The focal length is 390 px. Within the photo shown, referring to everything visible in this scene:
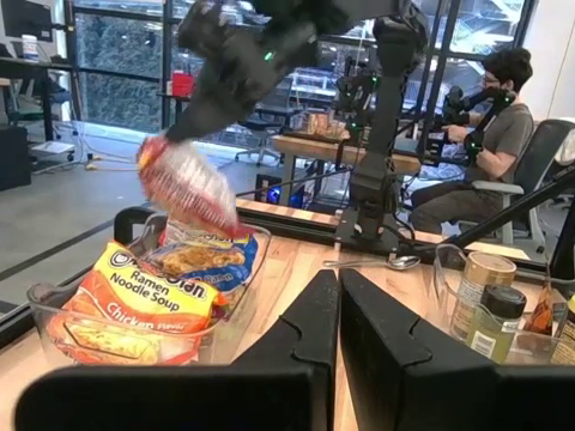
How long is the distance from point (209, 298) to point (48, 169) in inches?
156.33

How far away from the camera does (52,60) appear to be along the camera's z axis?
12.238 feet

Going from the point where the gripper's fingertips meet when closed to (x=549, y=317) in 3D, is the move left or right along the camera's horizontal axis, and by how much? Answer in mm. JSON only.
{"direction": "right", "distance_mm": 316}

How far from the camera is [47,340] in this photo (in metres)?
0.345

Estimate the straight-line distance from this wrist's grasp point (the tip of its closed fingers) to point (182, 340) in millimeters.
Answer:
275

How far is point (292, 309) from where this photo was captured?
0.079 m

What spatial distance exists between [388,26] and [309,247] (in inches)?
16.24

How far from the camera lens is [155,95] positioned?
461.9 cm

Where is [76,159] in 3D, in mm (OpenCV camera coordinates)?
(-2103, -556, 3953)

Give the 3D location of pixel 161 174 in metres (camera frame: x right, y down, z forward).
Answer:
(-0.121, -0.040, 0.379)

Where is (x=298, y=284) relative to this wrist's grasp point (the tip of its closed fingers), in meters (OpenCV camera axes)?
(0.003, 0.089, 0.506)

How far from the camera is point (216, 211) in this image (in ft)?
1.326

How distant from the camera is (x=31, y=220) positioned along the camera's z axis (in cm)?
268.2

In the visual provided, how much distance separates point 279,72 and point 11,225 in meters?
2.836

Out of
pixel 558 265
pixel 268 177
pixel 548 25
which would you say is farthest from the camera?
pixel 548 25

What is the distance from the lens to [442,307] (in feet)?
1.789

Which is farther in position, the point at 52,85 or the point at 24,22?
the point at 52,85

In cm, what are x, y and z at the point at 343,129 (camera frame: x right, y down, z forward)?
(31.7, -48.4, 218.4)

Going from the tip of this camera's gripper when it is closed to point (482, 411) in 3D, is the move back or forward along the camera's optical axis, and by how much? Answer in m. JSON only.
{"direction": "back", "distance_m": 0.072}

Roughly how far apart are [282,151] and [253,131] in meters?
2.573

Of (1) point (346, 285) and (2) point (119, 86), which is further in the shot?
(2) point (119, 86)

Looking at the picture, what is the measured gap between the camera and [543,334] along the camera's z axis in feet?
1.549

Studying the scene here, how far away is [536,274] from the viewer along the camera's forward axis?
717 millimetres

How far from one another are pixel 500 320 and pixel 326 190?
2833mm

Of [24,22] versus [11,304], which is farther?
[24,22]

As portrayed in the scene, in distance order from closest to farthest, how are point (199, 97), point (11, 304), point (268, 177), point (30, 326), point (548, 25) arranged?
1. point (199, 97)
2. point (30, 326)
3. point (11, 304)
4. point (268, 177)
5. point (548, 25)

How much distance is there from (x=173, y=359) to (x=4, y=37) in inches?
163.51
